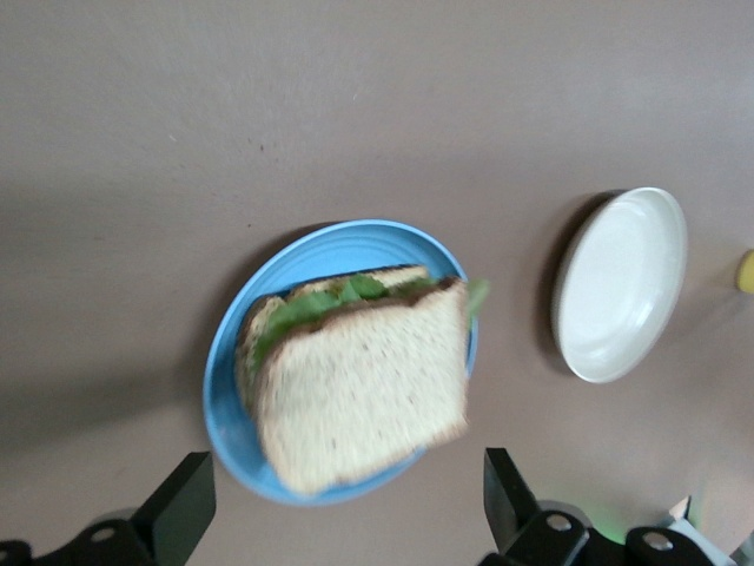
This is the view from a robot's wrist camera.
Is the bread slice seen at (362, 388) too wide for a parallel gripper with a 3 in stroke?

yes

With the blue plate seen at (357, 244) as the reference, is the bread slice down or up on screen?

down

